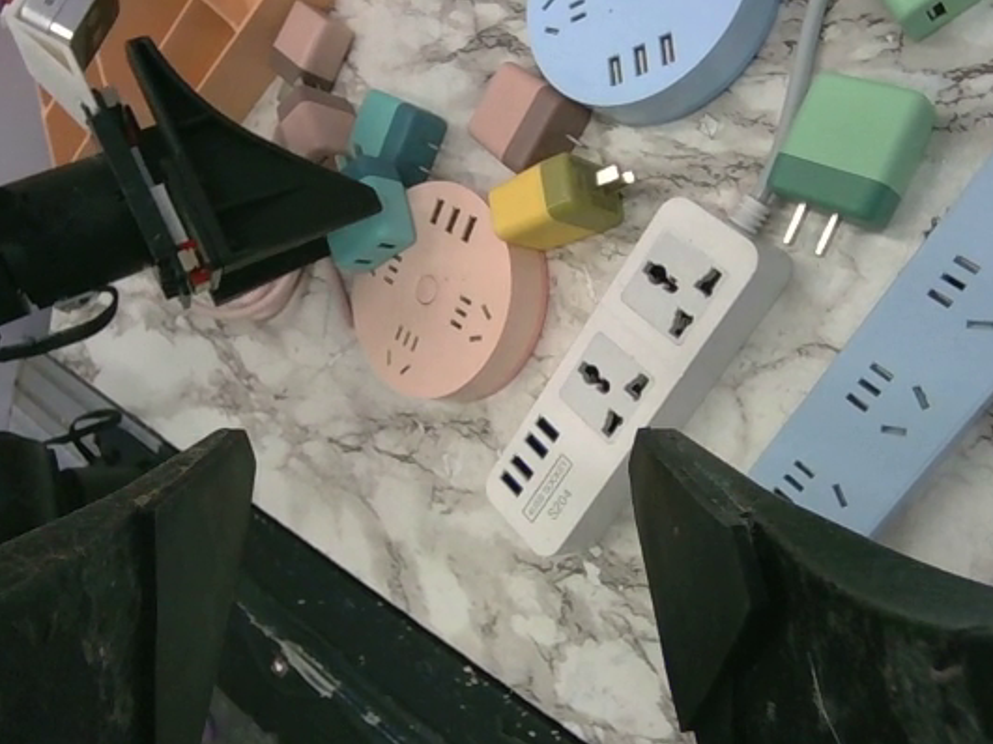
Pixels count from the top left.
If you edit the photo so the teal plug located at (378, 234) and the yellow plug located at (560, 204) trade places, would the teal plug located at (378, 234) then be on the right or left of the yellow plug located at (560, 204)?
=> Right
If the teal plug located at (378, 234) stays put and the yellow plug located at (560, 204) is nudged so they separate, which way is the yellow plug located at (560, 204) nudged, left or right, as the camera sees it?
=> Right
